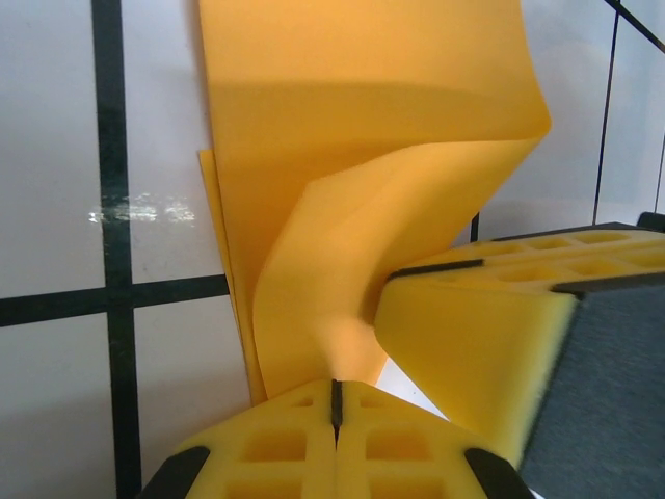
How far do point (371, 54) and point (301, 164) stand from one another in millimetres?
32

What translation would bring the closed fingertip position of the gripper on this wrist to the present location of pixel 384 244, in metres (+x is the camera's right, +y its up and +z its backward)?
(0.011, 0.036, -0.002)

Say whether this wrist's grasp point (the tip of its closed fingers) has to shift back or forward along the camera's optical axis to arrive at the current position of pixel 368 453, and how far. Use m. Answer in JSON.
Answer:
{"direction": "back", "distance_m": 0.023}

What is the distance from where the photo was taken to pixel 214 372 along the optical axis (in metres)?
0.077

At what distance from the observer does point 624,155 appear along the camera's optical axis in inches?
8.01

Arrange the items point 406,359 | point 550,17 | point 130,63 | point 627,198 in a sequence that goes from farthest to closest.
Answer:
point 627,198 > point 550,17 > point 406,359 > point 130,63

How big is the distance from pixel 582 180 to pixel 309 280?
0.148 m

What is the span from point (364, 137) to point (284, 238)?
0.031 m

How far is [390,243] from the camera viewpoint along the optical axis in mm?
97

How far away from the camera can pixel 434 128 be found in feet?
0.353

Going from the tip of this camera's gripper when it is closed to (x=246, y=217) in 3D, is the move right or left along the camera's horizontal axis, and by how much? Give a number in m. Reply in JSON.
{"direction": "left", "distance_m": 0.017}

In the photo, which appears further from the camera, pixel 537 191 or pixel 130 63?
pixel 537 191

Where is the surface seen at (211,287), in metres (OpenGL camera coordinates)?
(-0.022, -0.006, -0.075)

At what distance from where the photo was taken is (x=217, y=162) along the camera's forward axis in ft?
0.237

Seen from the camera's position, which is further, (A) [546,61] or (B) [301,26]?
(A) [546,61]

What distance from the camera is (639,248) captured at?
0.284 feet

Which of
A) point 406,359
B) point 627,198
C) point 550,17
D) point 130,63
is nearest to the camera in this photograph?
point 130,63

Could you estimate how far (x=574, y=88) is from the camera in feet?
0.521

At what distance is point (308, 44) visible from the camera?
0.081 meters

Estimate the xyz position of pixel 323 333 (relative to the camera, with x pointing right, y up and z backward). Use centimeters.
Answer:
(-0.2, -1.8, -9.0)

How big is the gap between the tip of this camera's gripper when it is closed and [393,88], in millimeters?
74

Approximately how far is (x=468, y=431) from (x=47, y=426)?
66 millimetres

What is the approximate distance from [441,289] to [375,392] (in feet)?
0.081

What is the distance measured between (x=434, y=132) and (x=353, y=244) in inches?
1.63

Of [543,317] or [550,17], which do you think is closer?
[543,317]

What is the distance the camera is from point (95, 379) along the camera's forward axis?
64 mm

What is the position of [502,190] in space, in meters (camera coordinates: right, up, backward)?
(0.056, 0.020, -0.134)
